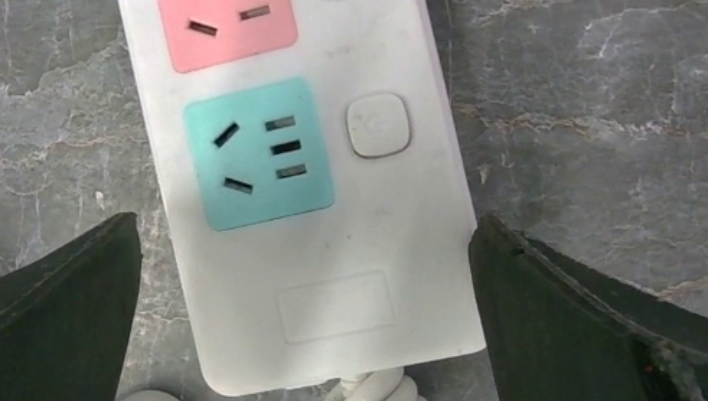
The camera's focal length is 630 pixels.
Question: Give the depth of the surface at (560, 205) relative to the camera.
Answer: 185mm

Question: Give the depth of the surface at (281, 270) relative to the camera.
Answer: 161mm

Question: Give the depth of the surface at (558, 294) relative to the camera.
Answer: 101mm

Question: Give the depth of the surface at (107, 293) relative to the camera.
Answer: 123mm

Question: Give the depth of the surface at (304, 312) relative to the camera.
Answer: 161mm

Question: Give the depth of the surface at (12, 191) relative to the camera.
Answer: 194mm

